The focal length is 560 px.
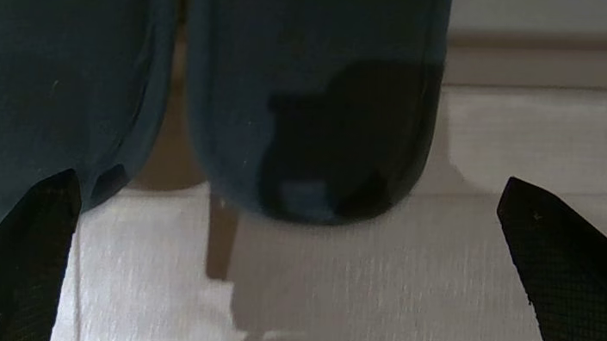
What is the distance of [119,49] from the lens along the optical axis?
5.84 inches

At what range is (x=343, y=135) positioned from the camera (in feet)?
0.506

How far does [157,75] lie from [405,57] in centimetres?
6.9

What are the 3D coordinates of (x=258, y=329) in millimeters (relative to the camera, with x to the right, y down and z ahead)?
(-21, 72, 246)

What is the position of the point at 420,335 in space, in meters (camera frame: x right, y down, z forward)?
(0.054, 0.077, 0.259)

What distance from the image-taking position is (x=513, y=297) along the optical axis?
268mm

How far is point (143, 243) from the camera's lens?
0.789 feet

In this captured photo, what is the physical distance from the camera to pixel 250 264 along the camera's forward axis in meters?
0.248

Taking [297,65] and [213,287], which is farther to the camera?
[213,287]

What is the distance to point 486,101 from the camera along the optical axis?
27.2 centimetres

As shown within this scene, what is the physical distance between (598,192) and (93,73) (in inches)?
9.54

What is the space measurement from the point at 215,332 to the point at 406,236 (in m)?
0.099

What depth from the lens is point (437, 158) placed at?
0.267 metres

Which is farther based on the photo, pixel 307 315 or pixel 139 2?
pixel 307 315

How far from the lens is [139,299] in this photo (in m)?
0.238

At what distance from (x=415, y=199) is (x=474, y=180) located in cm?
3.0

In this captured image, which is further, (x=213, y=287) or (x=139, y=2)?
(x=213, y=287)
